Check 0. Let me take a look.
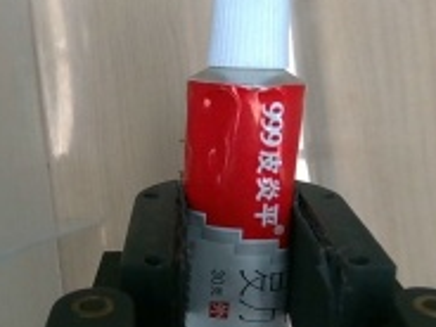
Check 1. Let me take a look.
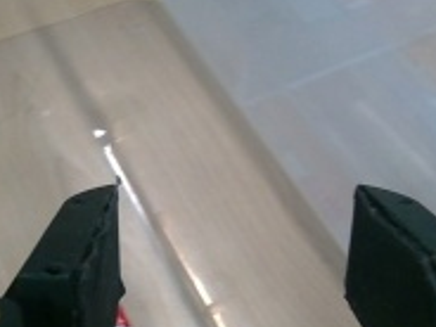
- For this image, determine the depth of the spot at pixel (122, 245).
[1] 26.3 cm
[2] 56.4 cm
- [1] 26.3 cm
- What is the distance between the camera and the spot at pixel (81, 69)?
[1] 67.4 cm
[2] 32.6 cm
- [2] 32.6 cm
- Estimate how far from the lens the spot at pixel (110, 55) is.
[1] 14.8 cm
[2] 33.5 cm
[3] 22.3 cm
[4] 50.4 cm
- [2] 33.5 cm
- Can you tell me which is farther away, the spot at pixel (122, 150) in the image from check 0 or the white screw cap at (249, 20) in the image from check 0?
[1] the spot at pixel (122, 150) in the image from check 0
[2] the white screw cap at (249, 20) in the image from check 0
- [1] the spot at pixel (122, 150) in the image from check 0
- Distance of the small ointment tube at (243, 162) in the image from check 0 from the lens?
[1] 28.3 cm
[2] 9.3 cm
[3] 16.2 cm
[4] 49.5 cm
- [2] 9.3 cm
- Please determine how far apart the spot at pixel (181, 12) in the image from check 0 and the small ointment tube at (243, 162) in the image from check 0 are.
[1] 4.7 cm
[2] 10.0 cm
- [2] 10.0 cm
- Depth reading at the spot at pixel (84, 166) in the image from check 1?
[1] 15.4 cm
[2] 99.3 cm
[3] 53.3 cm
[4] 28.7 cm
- [4] 28.7 cm
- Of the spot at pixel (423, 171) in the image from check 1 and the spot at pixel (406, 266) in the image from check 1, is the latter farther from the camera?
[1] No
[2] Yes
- [1] No
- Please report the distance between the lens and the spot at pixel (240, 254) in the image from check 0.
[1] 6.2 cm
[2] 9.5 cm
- [2] 9.5 cm
